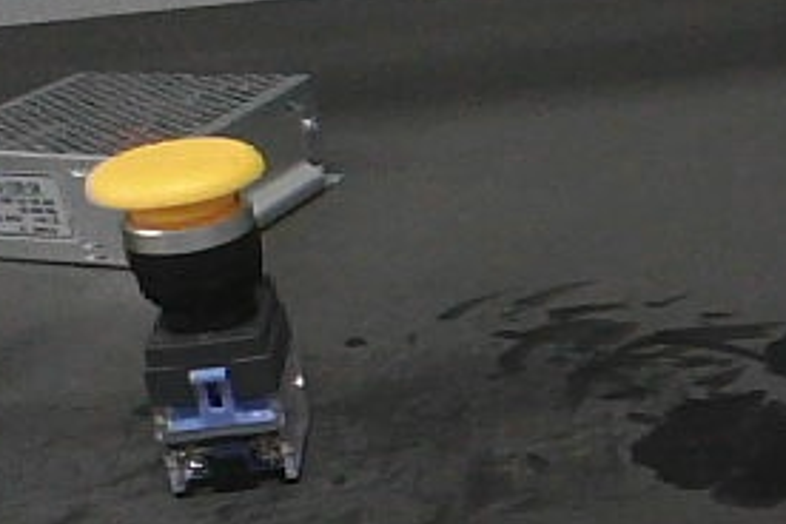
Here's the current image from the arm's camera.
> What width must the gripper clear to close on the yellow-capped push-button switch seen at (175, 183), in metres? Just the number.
0.03
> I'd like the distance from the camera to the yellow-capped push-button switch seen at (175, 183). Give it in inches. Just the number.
12
